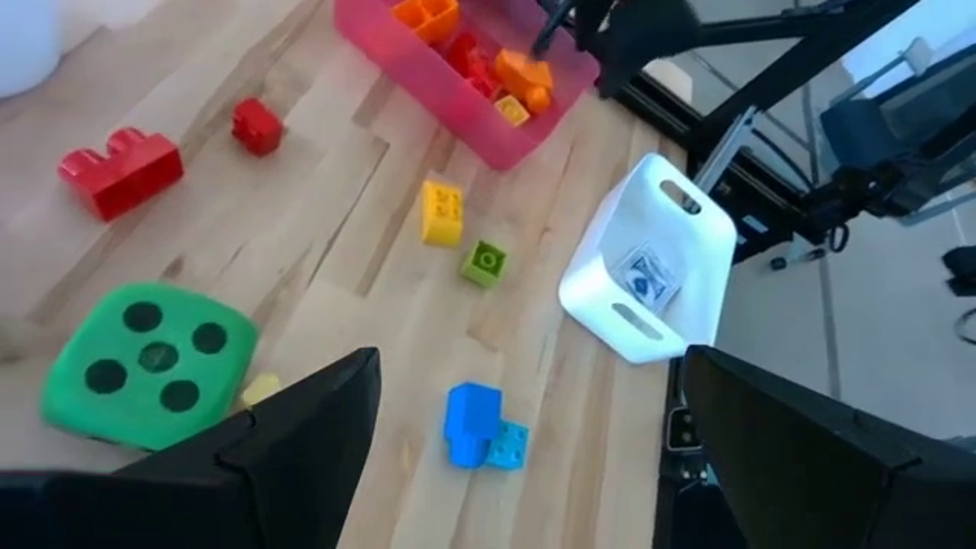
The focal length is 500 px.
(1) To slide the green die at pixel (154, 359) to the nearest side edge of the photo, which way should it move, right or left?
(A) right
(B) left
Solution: B
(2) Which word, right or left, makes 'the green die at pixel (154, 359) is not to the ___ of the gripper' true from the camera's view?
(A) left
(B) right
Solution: B
